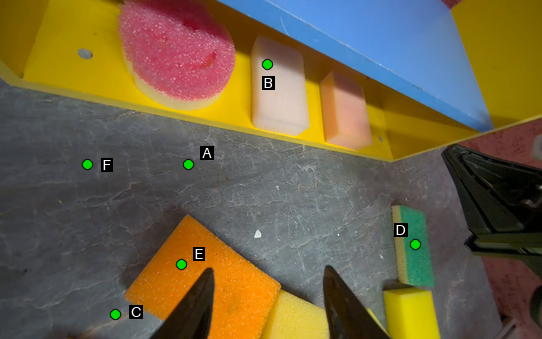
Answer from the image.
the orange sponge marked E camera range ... 16 centimeters
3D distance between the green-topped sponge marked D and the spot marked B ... 36 centimeters
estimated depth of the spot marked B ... 23 centimeters
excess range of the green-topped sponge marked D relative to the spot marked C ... 17 centimeters
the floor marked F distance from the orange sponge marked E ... 11 centimeters
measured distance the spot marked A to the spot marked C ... 13 centimeters
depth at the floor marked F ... 16 centimeters
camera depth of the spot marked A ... 20 centimeters
